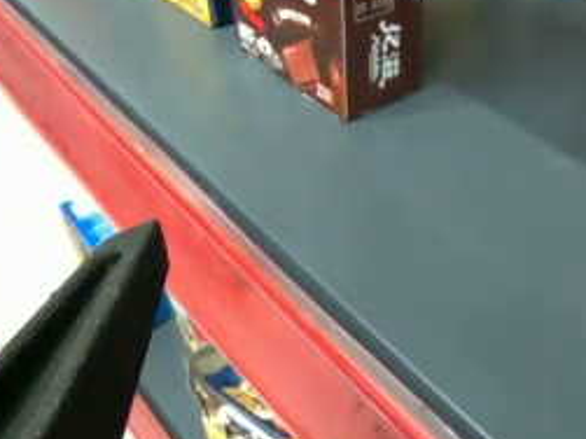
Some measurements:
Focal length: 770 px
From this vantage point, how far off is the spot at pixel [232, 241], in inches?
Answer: 11.9 in
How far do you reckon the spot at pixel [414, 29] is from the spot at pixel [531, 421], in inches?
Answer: 7.3 in
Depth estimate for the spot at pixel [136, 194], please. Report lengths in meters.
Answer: 0.359 m
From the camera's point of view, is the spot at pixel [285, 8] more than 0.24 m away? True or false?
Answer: true
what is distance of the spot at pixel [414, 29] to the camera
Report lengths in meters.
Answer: 0.338 m
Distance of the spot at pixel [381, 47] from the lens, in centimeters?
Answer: 33.3 cm
